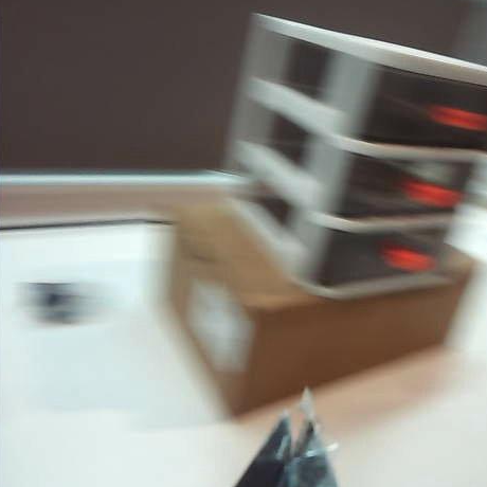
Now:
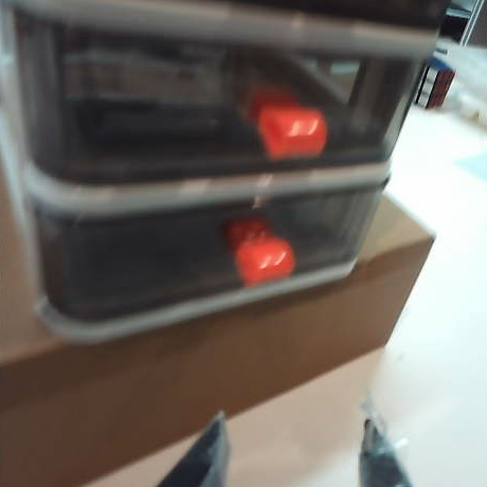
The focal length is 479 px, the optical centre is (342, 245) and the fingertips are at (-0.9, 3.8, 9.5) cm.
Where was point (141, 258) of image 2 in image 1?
[357, 257]
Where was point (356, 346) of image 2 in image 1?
[429, 338]
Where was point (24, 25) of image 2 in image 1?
[348, 156]
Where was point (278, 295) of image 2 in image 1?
[411, 289]
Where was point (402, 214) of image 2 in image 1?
[460, 252]
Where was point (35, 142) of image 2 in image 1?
[339, 201]
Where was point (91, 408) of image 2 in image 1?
[320, 340]
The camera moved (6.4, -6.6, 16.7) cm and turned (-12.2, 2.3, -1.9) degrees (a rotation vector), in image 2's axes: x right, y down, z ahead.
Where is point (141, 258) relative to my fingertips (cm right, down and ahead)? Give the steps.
Match in image 1: (357, 257)
Lens distortion: small
Corrected for the turn = (357, 257) rotated by (12.2, -2.3, 1.9) degrees = (339, 154)
Disparity in x = 339 − 141 = 198 px
Pixels from centre = 339 − 342 = -3 px
Depth = (focal length × move right − pixels from centre × move ahead) ÷ disparity = (479 × 6.4 − (-3) × 16.7) ÷ 198 = (3065.6 − (-50.1)) ÷ 198 = 3115.7 ÷ 198 = 15.7 cm
Right of the camera = (x − centre x) × depth ÷ focal length = (141 − 342) × 15.7 ÷ 479 = -6.6 cm
Down from the camera = (y − centre y) × depth ÷ focal length = (258 − 245) × 15.7 ÷ 479 = 0.4 cm
From the fingertips = (right, down, depth) − fingertips = (-6.6, 0.4, 15.7) − (-0.9, 3.8, 9.5) = (-5.7, -3.4, 6.2) cm
Is that point where the fingertips would close? no
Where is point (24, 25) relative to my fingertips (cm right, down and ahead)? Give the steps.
Match in image 1: (348, 156)
Lens distortion: small
Corrected for the turn = (348, 156) rotated by (12.2, -2.3, 1.9) degrees = (333, 44)
Disparity in x = 333 − 24 = 309 px
Pixels from centre = 333 − 342 = -9 px
Depth = (focal length × move right − pixels from centre × move ahead) ÷ disparity = (479 × 6.4 − (-9) × 16.7) ÷ 309 = (3065.6 − (-150.3)) ÷ 309 = 3215.9 ÷ 309 = 10.4 cm
Right of the camera = (x − centre x) × depth ÷ focal length = (24 − 342) × 10.4 ÷ 479 = -6.9 cm
Down from the camera = (y − centre y) × depth ÷ focal length = (25 − 245) × 10.4 ÷ 479 = -4.8 cm
From the fingertips = (right, down, depth) − fingertips = (-6.9, -4.8, 10.4) − (-0.9, 3.8, 9.5) = (-6.0, -8.6, 0.9) cm
Is that point where the fingertips would close? no
